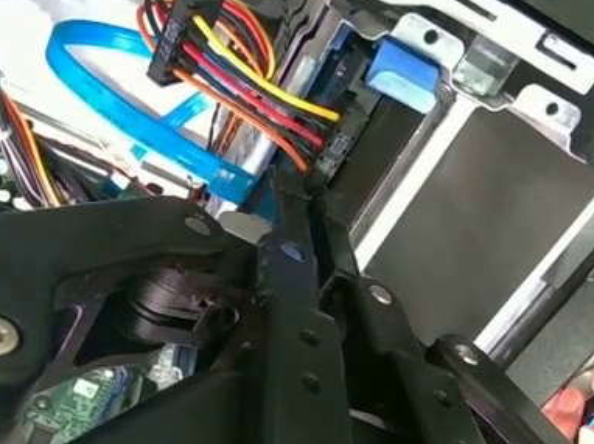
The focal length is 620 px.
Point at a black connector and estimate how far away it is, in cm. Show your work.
Position in the image: (192, 3)
Opposite edges: (164, 28), (206, 45)
Span in pixels = √((206 − 164)² + (45 − 28)²) = 45 px
Real span ≈ 1.1 cm
Depth = focal length × real span / span in pixels = 620 × 1.1 / 45 = 15.2 cm
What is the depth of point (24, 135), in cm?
24.5
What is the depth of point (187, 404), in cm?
7.8
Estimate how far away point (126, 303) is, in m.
0.108
